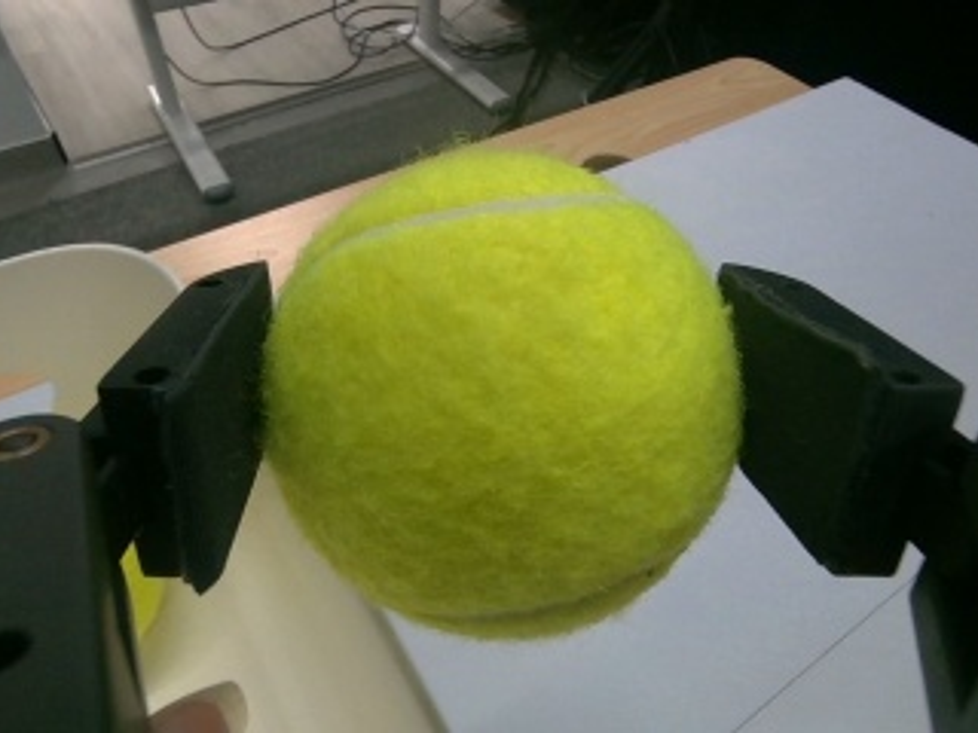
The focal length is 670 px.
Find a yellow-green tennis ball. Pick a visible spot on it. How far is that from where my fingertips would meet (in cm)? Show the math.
Where the fingertips would meet: at (478, 337), depth ≈ 10.8 cm
Yellow-green tennis ball: at (505, 389), depth ≈ 6.0 cm
Forward = object depth - fingertip depth = 6.0 - 10.8 = -4.8 cm
Right of the fingertips ≈ 0.0 cm
Down from the fingertips ≈ 0.7 cm
Total distance = √(forward² + right² + down²) = √((-4.8)² + 0.0² + 0.7²) = 4.9 cm
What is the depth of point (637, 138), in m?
0.540
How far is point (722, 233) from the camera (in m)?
0.432
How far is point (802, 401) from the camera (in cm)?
8.5
